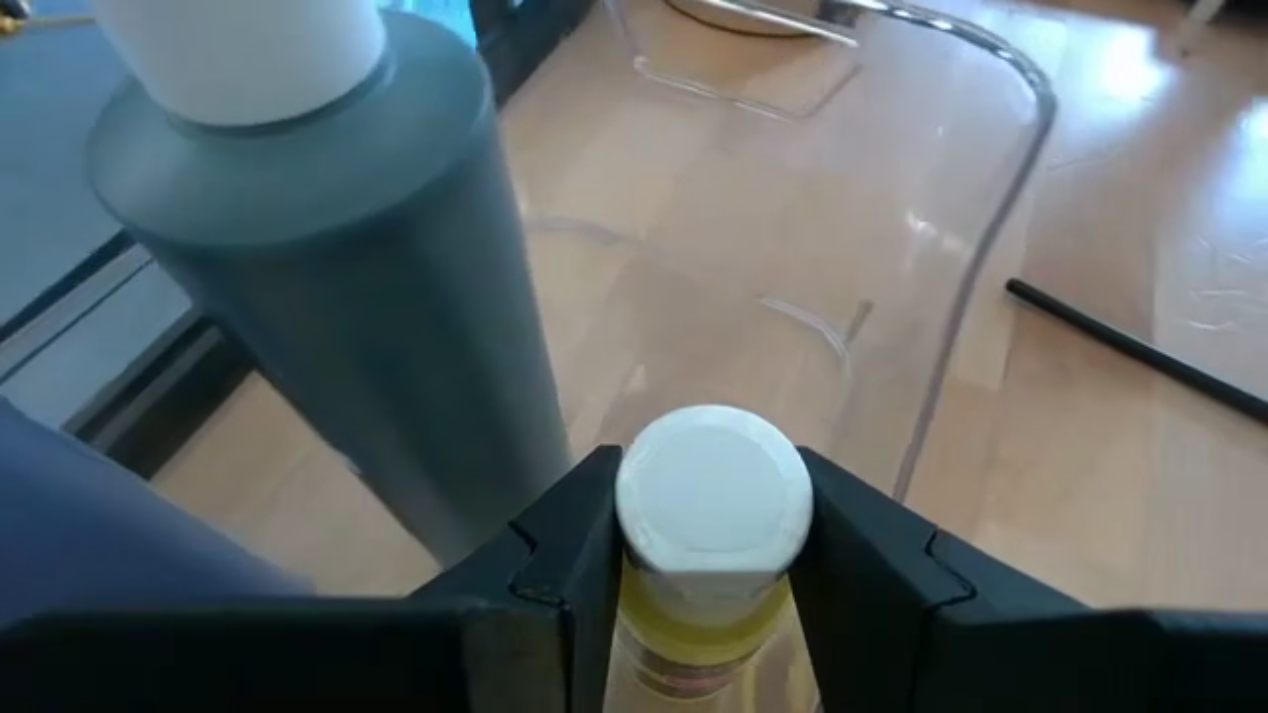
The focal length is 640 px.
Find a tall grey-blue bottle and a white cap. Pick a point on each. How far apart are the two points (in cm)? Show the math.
Tall grey-blue bottle: at (327, 216), depth ≈ 6.8 cm
White cap: at (716, 496), depth ≈ 8.4 cm
Gap across the image ≈ 5.4 cm
Depth gap = 8.4 − 6.8 = 1.6 cm
Total distance = √(gap across the image² + depth gap²) = √(5.4² + 1.6²) = 5.6 cm
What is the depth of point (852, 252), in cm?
25.4
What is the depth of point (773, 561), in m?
0.080
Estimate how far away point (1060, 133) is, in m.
0.294
